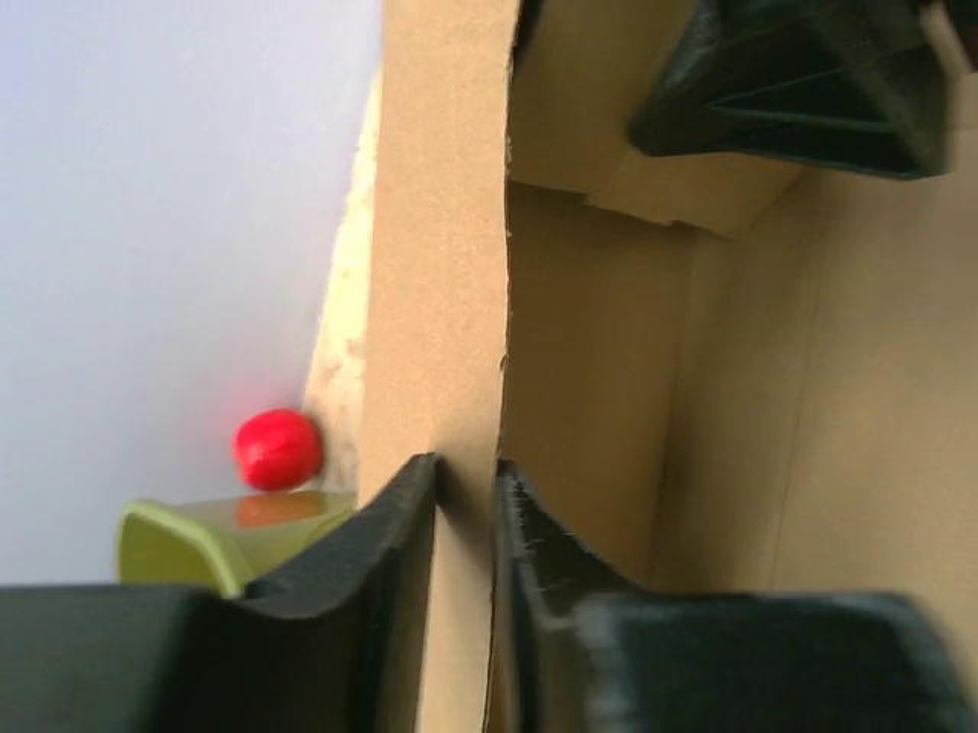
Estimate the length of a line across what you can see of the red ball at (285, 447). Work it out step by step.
Actual span ≈ 7.4 cm
Endpoints: (236, 464), (319, 436)
Span in pixels = sqrt((319 - 236)^2 + (464 - 436)^2) = 88 px
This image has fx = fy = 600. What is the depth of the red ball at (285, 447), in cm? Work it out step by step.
Depth = focal length * actual span / span in pixels = 600 * 7.4 / 88 = 50.5 cm
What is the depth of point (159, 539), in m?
0.464
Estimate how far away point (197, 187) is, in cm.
44.7
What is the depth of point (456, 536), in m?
0.136
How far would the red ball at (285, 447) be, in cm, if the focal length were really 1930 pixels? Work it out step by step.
Depth = focal length * actual span / span in pixels = 1930 * 7.4 / 88 = 162.3 cm
